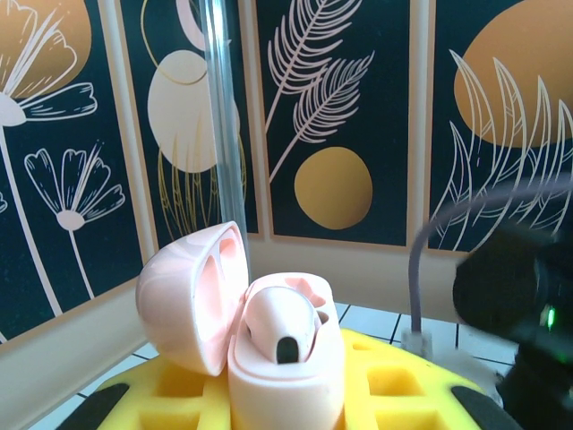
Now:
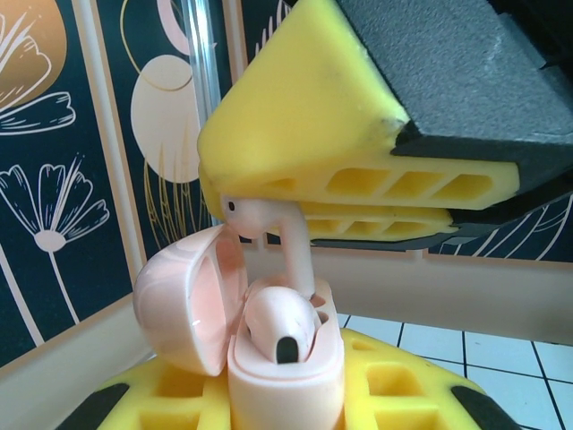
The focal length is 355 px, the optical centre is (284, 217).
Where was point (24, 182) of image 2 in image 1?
[49, 164]
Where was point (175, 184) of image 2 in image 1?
[187, 174]
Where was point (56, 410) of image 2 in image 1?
[71, 377]
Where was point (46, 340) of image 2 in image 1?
[64, 312]
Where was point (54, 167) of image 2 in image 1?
[76, 152]
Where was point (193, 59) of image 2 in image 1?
[208, 55]
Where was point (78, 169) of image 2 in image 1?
[97, 155]
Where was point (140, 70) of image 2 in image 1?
[157, 64]
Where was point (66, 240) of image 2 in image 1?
[85, 220]
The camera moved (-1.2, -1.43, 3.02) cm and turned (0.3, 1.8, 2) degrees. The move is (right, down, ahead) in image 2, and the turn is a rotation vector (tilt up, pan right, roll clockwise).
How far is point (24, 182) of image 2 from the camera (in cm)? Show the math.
Match in image 1: (49, 164)
Lens distortion: small
Without the rotation = (49, 164) rotated by (-0.3, -1.8, -2) degrees = (31, 173)
Shift in y = 173 - 182 = -9 px, too small to triangulate
Depth ≈ 46.1 cm
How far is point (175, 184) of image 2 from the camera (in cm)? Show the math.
Match in image 1: (187, 174)
Lens distortion: small
Without the rotation = (187, 174) rotated by (-0.3, -1.8, -2) degrees = (174, 179)
Shift in y = 179 - 184 = -5 px, too small to triangulate
Depth ≈ 71.8 cm
